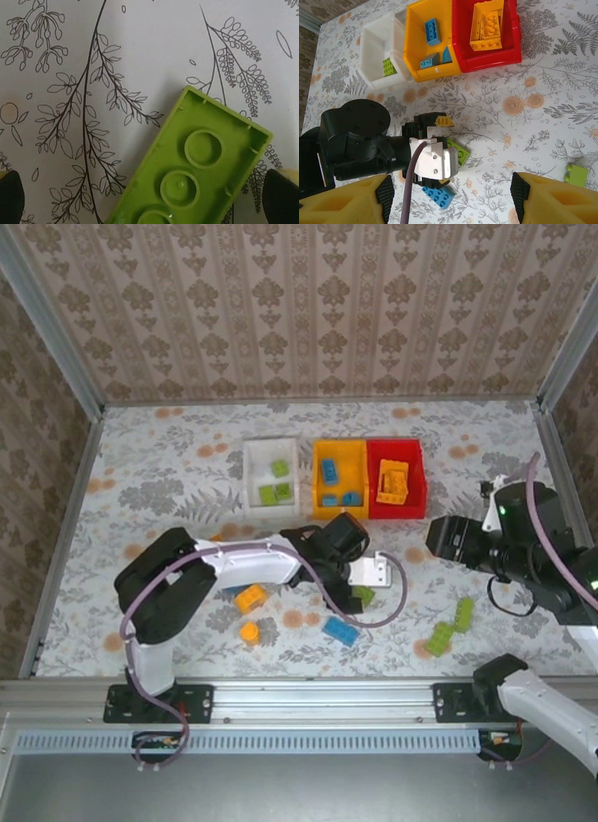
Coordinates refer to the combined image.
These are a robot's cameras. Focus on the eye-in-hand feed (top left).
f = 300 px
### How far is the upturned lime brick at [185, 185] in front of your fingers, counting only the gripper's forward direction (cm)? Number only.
0.6

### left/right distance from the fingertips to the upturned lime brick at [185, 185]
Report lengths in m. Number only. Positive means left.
-0.014

